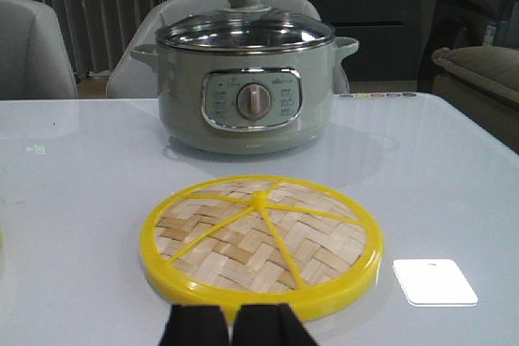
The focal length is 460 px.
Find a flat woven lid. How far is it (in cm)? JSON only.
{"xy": [261, 242], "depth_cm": 38.6}
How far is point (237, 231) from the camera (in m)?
0.399
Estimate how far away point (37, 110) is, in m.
0.818
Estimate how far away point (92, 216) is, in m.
0.497
